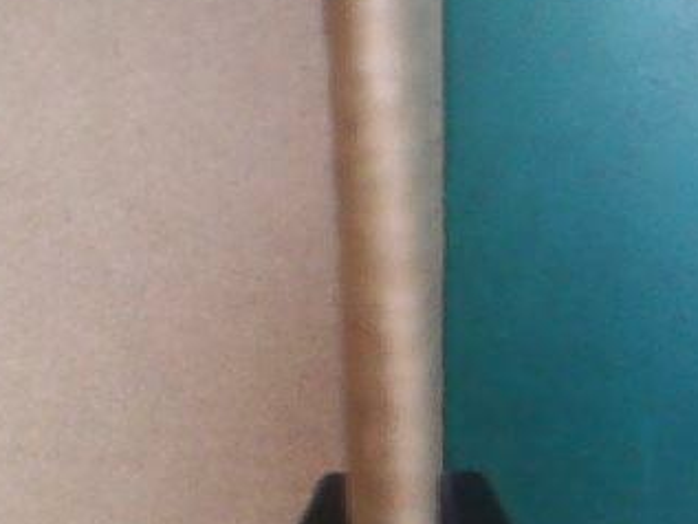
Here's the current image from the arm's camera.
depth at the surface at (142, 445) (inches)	6.6
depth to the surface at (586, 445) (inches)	6.2
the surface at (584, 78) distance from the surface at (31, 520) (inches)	4.3
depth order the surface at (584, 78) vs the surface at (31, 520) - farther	surface at (31, 520)
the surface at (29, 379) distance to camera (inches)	6.7
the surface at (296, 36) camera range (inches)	6.0
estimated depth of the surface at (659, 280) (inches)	6.0
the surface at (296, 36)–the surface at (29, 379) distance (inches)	2.7
